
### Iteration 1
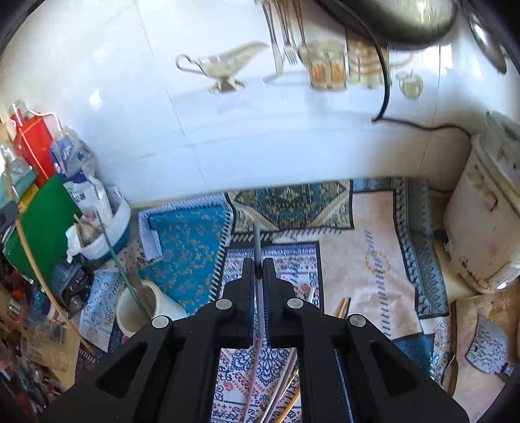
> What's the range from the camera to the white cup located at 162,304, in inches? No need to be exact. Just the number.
9
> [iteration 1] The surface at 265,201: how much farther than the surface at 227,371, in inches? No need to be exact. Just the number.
6
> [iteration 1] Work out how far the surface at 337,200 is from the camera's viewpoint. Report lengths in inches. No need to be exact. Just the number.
14

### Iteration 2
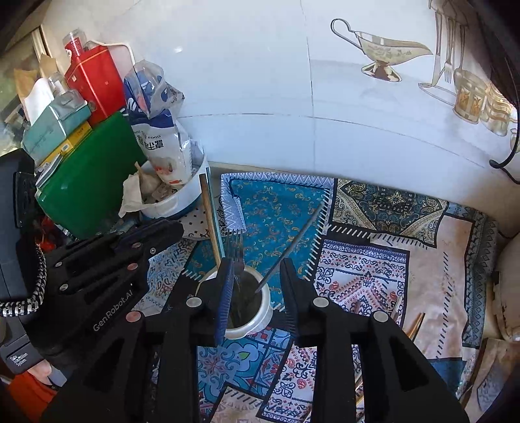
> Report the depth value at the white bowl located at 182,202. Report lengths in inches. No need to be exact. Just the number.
14
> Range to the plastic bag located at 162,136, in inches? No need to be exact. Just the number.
11
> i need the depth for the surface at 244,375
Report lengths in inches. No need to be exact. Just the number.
9
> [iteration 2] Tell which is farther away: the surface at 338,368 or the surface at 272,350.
surface at 272,350
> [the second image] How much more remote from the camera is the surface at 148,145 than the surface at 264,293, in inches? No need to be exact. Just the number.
3

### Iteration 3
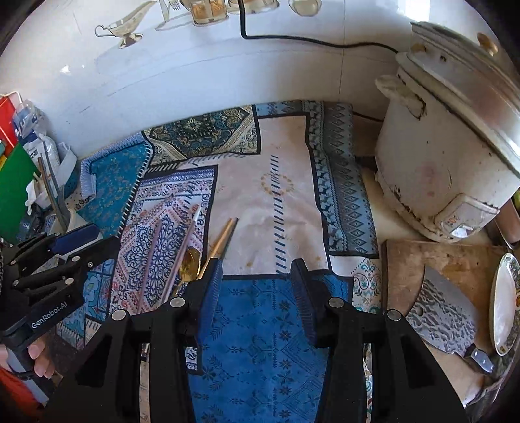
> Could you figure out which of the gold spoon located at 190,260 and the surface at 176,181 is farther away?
surface at 176,181
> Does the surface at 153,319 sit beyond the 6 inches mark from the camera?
No.
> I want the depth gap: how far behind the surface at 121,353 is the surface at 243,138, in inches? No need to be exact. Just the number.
13
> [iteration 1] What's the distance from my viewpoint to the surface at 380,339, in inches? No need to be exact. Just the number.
2

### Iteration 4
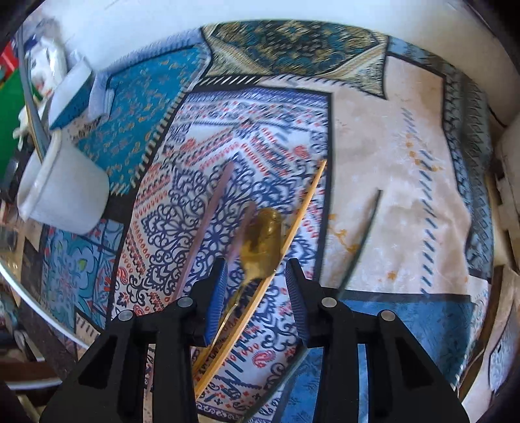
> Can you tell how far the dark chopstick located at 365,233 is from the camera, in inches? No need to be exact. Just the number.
5
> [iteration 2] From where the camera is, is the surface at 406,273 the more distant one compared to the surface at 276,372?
Yes.
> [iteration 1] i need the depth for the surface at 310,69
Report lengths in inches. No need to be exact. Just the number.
8
